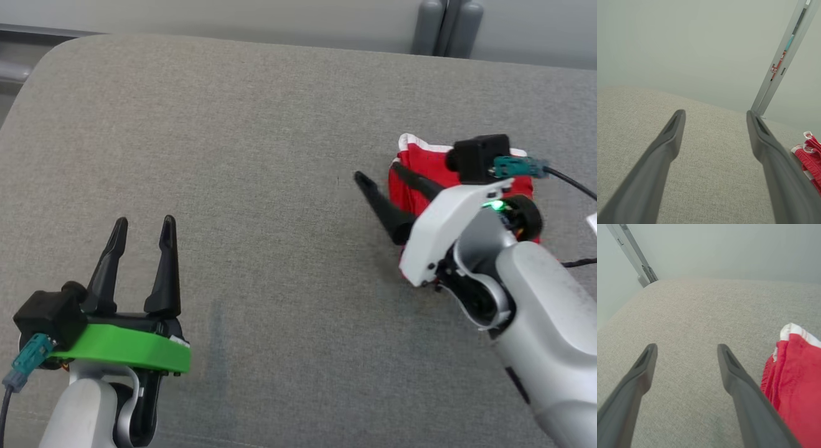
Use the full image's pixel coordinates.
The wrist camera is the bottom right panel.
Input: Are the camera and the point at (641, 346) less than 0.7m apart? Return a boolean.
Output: True
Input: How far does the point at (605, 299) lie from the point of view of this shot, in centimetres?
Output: Around 77.4cm.
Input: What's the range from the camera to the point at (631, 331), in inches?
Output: Around 14.0in.
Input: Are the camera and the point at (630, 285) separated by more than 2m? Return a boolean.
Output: False
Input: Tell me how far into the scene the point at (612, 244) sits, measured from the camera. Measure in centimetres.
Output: Around 74.2cm.
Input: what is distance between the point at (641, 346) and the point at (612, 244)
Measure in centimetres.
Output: Around 77.8cm.
